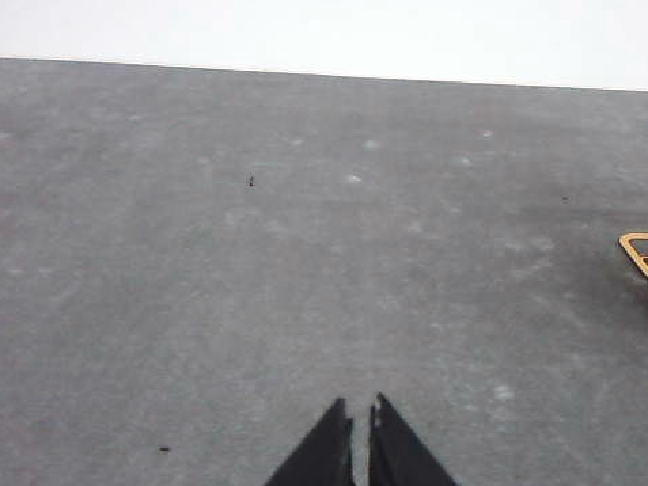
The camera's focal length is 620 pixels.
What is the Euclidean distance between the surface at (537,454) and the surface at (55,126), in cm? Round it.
Looks like 47 cm.
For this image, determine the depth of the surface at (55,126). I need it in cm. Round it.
It's roughly 55 cm from the lens.
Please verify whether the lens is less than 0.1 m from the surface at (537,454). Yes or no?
No.
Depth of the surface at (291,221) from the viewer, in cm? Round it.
The surface at (291,221) sits about 42 cm away.
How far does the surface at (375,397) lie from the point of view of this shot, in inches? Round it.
I'd estimate 11 in.
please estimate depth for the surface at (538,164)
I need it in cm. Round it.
Its depth is about 51 cm.
